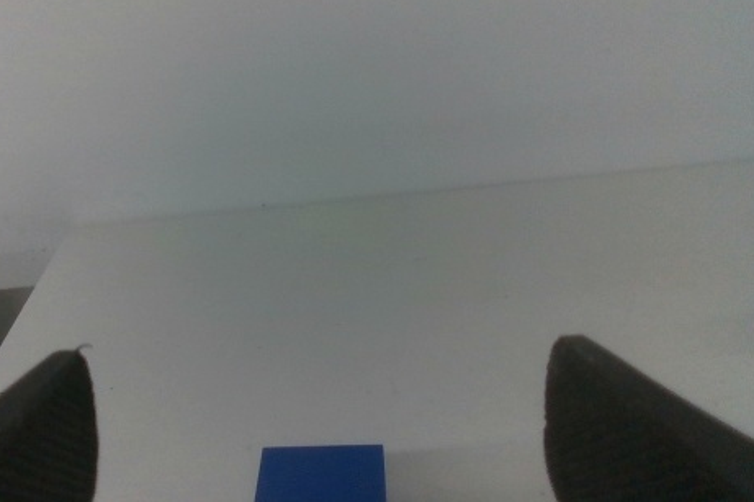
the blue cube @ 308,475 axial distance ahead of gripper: 0.13 metres
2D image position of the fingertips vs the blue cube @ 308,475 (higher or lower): higher
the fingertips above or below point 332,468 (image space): above
